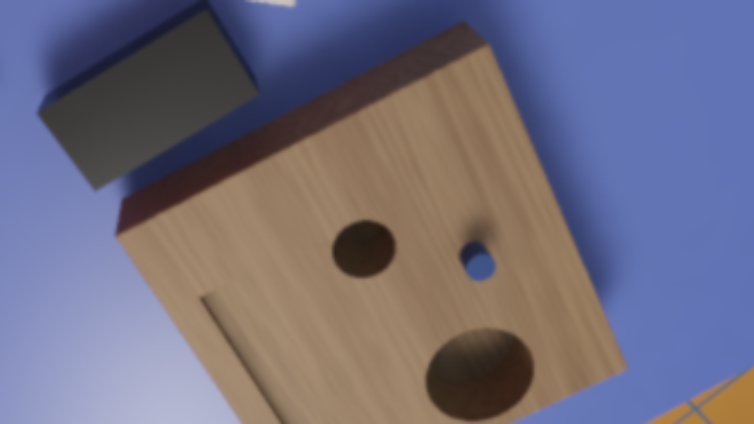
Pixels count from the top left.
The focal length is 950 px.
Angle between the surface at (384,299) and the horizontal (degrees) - 0°
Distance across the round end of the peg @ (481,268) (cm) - 1.0 cm
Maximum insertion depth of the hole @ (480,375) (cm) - 2.5 cm
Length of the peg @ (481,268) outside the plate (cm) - 1.0 cm
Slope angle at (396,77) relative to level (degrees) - 89°
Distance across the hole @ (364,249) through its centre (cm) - 2.2 cm
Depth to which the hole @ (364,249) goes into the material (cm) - 2.6 cm
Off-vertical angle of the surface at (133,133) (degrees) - 90°
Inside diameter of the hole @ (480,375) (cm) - 4.0 cm
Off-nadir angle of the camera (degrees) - 26°
